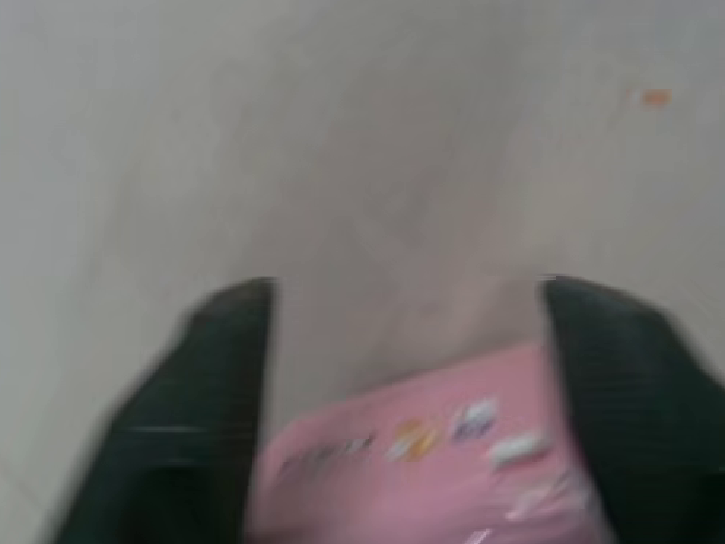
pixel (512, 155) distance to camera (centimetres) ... 11.1
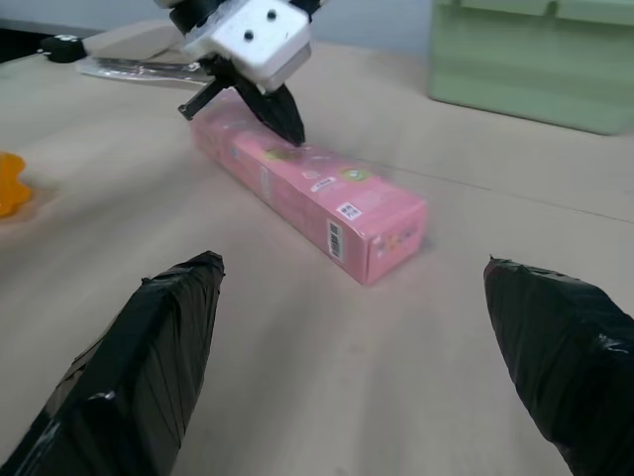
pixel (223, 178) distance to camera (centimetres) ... 36.9
